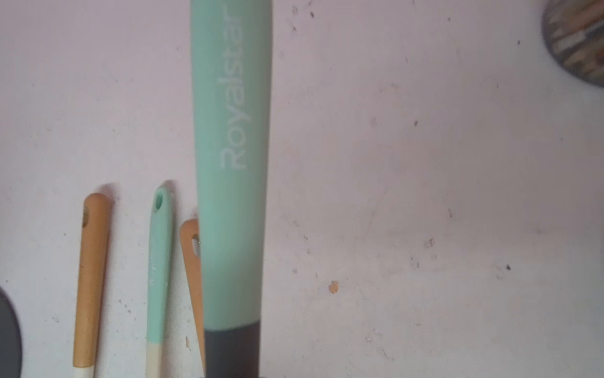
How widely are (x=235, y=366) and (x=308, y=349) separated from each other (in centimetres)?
16.3

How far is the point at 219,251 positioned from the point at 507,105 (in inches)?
9.79

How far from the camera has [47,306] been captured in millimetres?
233

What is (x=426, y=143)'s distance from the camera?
25.4 cm

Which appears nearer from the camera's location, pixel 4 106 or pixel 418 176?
pixel 418 176

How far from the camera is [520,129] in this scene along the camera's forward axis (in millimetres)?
251

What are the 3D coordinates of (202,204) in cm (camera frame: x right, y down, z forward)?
(-2.2, 0.3, 6.7)

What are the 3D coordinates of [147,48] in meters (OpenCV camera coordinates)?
(-0.149, -0.125, 0.293)

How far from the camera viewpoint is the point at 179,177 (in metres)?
0.260

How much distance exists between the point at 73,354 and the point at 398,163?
0.273 meters

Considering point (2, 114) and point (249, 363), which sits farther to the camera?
point (2, 114)

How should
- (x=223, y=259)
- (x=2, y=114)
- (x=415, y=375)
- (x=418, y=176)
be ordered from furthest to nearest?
(x=2, y=114)
(x=418, y=176)
(x=415, y=375)
(x=223, y=259)

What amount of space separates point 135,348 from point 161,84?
0.699 ft

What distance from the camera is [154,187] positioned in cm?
25.9

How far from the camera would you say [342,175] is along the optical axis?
0.829 feet

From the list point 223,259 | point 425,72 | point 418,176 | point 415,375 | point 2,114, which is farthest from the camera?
point 2,114

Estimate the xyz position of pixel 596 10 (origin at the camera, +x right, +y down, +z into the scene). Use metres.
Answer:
(0.151, -0.086, 0.220)

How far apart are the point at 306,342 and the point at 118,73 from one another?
278 mm

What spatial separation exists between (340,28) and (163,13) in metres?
0.167

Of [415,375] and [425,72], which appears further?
[425,72]

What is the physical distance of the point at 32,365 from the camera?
22.1cm

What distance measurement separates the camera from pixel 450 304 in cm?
22.6

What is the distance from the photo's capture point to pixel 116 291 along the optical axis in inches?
9.26
